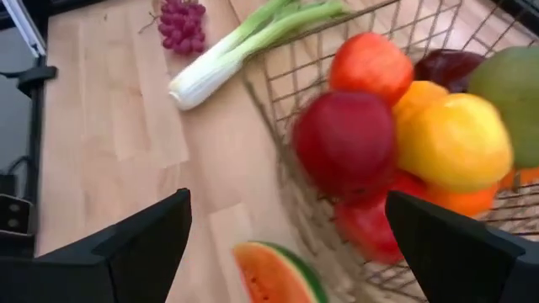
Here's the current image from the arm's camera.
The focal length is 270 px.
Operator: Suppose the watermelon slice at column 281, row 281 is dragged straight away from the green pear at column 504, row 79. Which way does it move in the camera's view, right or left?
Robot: left
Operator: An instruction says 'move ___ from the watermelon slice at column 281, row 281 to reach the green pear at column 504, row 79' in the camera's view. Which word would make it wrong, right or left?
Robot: left
